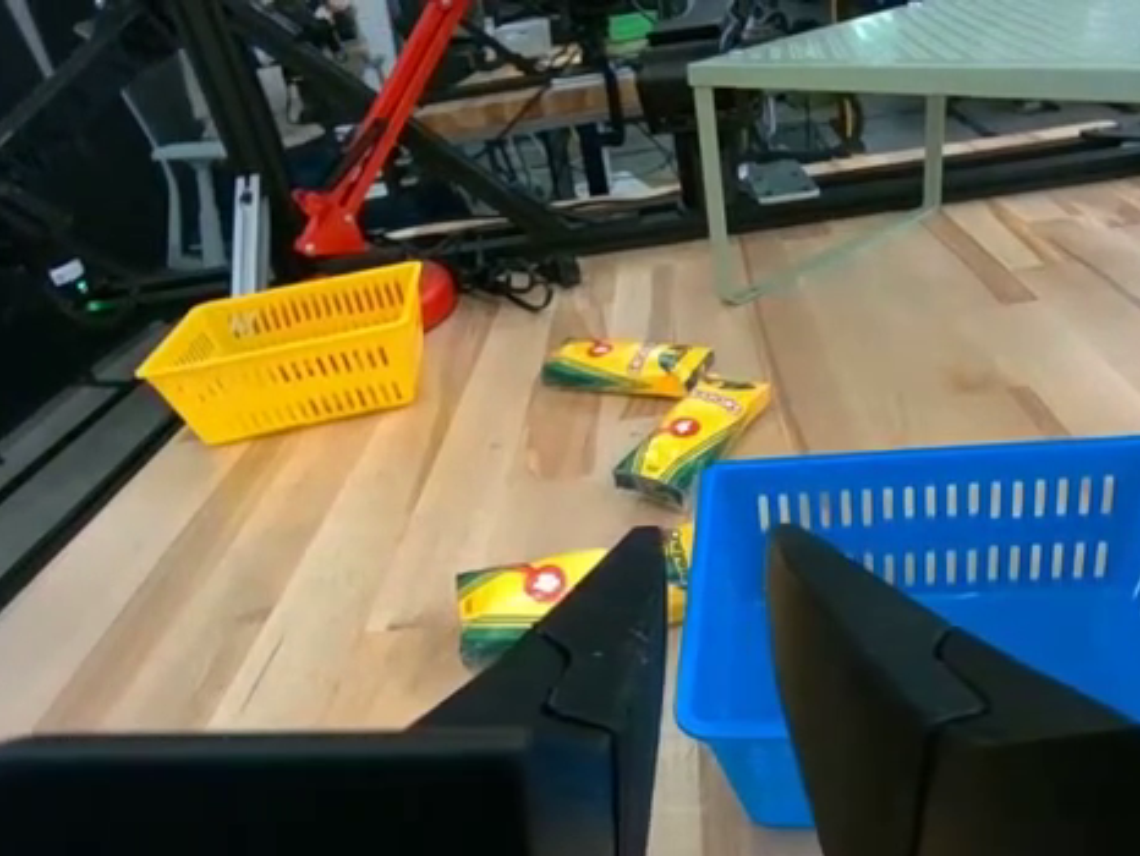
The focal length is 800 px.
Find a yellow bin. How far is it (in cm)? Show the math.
Position in the image: (280, 358)
Endpoints: (152, 386), (421, 330)
Span in the image = √((421 − 152)² + (386 − 330)²) = 275 px
Physical span ≈ 14.9 cm
Distance = focal length × physical span / span in the image = 800 × 14.9 / 275 = 43.3 cm
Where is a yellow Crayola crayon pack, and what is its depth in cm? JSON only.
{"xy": [595, 365], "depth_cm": 45.5}
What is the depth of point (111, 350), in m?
3.198
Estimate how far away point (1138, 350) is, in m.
0.408
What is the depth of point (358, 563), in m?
0.359
